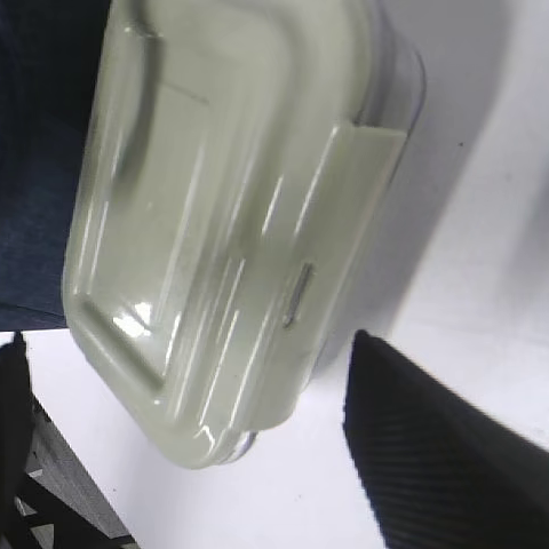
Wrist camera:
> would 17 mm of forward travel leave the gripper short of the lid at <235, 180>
yes
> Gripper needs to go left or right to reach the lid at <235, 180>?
right
